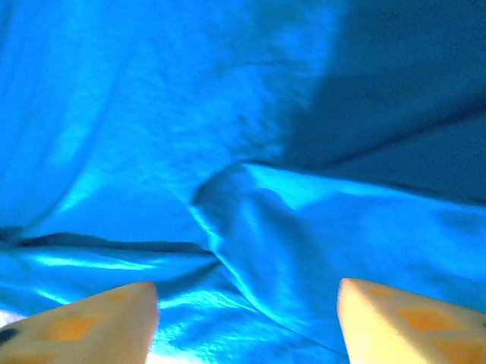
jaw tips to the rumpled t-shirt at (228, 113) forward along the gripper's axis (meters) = 0.085
